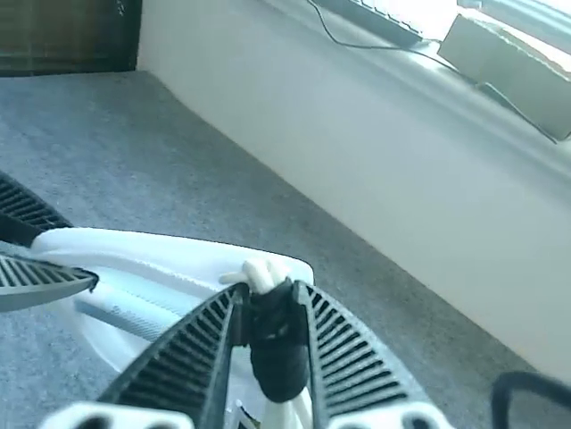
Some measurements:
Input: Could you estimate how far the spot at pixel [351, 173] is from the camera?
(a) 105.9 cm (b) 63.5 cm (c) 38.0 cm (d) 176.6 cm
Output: b
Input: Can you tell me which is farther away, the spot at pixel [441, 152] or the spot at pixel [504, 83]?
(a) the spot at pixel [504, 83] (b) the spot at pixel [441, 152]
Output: b
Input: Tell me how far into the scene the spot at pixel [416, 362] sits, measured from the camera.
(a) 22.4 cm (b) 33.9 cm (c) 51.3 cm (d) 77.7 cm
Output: c
